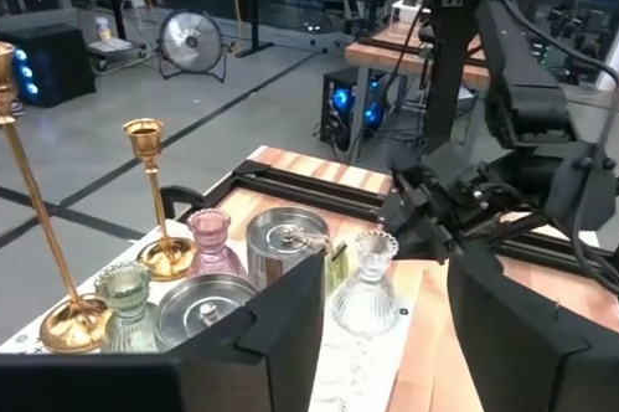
Question: What move in the gripper's own frame would carry the fingertips to the taller gold stick @ (x=72, y=325), in m? Just the number. Count right and down and forward as positive.
Answer: -0.258, +0.164, +0.196

